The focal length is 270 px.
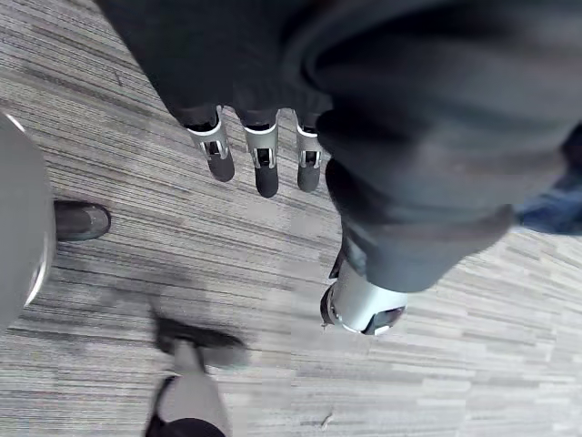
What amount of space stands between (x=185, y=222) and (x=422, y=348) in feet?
2.458

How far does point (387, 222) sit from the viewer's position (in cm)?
7.6

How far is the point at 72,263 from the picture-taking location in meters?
0.481

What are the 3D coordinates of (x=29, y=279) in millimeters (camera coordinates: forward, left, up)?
(206, 207, -40)

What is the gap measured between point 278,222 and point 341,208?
0.518 m

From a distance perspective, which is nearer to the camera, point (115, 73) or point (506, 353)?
point (115, 73)

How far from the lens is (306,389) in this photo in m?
0.676

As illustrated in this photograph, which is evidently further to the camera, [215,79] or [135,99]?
[135,99]

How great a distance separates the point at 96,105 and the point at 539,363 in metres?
1.648

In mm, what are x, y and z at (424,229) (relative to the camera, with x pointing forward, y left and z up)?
(79, -35, -1)

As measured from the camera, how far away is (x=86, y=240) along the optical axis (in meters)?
0.483

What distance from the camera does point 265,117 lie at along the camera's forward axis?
0.412 feet

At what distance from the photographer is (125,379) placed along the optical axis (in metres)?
0.526

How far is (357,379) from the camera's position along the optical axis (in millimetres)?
735

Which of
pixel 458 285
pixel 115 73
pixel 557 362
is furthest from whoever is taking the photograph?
pixel 557 362

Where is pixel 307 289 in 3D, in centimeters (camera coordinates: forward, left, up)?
(64.5, -1.7, -14.7)

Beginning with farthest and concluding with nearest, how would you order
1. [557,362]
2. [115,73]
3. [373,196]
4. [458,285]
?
[557,362] > [458,285] > [115,73] > [373,196]

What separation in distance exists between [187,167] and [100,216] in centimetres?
17.2

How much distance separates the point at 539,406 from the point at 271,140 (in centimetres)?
162.9

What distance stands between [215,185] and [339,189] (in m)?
0.504

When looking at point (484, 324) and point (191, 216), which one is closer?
point (191, 216)

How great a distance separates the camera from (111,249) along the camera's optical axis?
498mm

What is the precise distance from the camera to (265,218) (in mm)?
587
